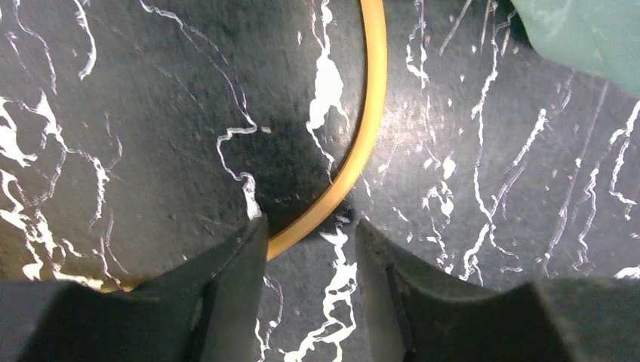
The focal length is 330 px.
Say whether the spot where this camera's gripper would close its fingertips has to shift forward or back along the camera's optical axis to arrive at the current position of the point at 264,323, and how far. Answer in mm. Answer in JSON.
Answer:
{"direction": "forward", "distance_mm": 30}

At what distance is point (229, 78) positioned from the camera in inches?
4.71

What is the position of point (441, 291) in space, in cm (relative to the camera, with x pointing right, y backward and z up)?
(2.6, -6.7, -2.2)

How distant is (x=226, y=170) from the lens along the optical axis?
136 millimetres

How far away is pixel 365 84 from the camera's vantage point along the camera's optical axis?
128 millimetres

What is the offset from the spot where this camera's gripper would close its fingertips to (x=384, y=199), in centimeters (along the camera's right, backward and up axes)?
(3.5, -0.4, 1.1)

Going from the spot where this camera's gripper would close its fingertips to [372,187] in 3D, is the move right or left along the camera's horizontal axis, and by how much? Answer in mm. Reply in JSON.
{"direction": "right", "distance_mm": 29}

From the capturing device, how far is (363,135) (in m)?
0.134

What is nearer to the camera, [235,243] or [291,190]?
[235,243]

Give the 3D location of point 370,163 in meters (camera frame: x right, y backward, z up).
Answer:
(0.025, -0.144, 0.009)

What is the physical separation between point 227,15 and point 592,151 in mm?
178

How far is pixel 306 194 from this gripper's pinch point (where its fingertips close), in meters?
0.014

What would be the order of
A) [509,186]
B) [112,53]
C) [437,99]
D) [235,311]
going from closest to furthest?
[235,311]
[112,53]
[437,99]
[509,186]

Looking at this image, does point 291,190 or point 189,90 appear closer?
point 189,90

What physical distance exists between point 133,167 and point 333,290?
11.4 centimetres

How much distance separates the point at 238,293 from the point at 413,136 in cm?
9.6

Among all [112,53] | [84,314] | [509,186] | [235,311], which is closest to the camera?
[84,314]

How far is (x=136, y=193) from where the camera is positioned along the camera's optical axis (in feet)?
0.441

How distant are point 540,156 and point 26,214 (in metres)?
0.229

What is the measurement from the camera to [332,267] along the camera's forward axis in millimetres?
168

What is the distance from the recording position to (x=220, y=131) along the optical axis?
12.8 centimetres

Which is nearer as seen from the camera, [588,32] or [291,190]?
[588,32]

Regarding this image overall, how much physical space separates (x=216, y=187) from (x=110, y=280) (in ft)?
0.234

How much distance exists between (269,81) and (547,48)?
4.01 inches

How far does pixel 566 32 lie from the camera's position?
3.92 inches

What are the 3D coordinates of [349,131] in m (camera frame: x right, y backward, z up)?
(0.014, -0.136, 0.022)

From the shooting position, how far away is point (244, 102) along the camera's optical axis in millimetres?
124
